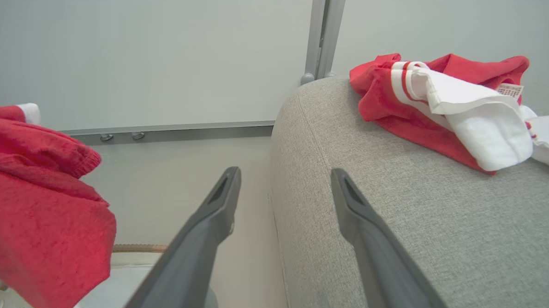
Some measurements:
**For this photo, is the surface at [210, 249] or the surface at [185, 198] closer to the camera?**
surface at [210, 249]

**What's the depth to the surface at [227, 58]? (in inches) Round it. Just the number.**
24

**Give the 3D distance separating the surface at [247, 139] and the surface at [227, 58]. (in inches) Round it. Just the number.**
11

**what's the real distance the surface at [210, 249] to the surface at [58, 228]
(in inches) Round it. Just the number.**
8

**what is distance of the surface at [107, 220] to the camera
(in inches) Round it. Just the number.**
9

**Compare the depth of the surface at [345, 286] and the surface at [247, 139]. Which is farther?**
surface at [247, 139]

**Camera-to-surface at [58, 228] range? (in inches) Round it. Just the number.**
8

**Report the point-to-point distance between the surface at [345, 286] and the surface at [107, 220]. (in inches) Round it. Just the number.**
10

